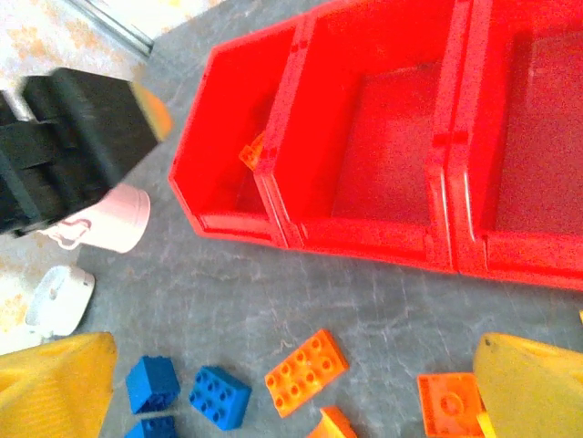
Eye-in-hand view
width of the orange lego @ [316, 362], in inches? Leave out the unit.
1.3

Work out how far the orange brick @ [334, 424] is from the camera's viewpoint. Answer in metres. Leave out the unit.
0.224

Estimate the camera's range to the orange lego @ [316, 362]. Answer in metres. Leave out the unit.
0.252

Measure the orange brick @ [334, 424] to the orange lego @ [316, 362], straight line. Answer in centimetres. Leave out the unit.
4.1

